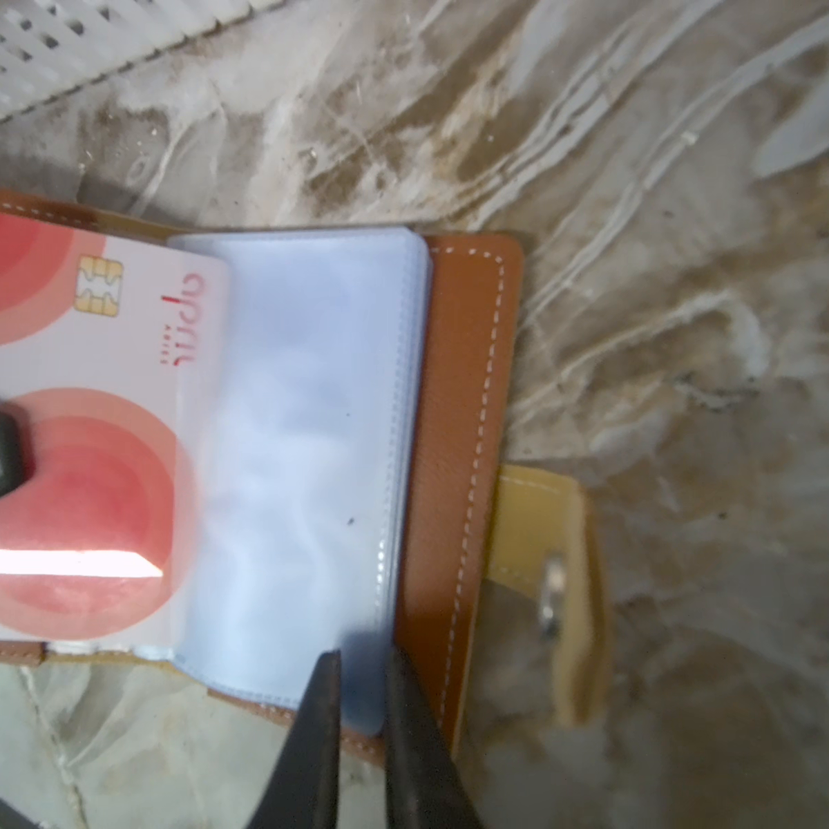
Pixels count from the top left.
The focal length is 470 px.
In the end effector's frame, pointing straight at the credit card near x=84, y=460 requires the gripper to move up.
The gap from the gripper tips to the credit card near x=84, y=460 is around 7.2 centimeters.
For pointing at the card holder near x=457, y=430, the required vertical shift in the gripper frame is up.
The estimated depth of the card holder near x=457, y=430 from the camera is 9.1 centimeters.
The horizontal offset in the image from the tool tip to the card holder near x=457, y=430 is 2.0 centimeters right.
